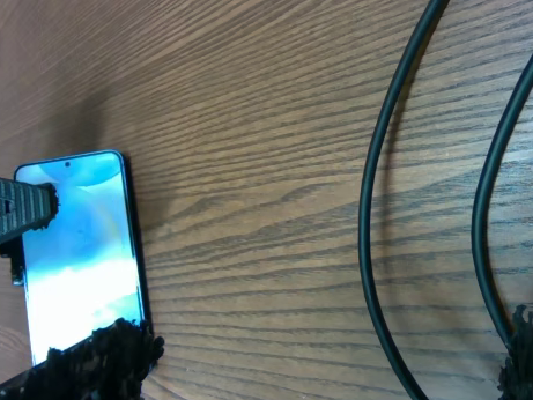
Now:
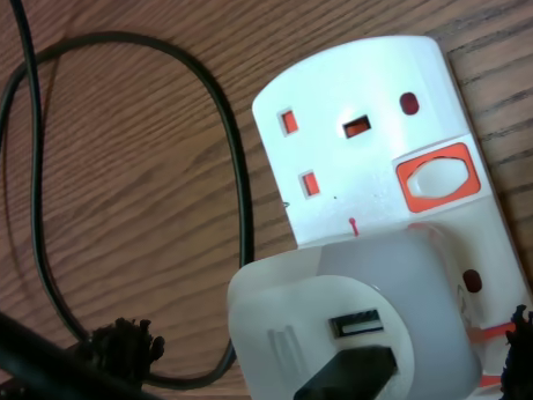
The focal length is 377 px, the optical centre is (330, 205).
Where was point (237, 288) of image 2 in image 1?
out of view
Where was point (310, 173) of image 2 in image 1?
out of view
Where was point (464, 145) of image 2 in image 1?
out of view
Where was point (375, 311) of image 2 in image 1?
out of view
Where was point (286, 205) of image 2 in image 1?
out of view
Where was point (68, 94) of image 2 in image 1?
out of view
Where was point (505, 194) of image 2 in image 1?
out of view
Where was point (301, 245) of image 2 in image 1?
out of view
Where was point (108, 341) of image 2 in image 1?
on the gripper
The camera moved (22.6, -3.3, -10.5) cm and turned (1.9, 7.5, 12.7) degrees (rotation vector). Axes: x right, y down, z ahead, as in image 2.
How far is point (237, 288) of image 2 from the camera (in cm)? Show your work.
Same point in image 1: out of view, so can't triangulate
Depth by eye ≈ 10.7 cm
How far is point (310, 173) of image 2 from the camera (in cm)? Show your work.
Same point in image 1: out of view, so can't triangulate
Depth by eye ≈ 12.6 cm
